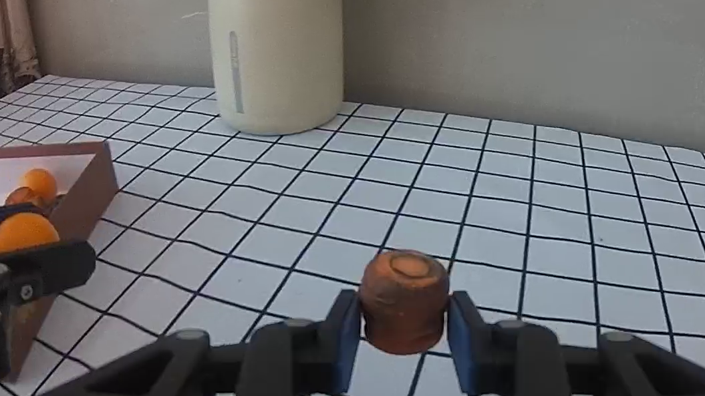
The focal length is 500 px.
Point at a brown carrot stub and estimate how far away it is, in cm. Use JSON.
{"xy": [403, 290], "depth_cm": 13.4}
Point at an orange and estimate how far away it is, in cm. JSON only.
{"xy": [25, 230], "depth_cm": 14.8}
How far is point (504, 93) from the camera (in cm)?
52.7
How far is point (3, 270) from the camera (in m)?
0.117
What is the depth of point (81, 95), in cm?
57.6
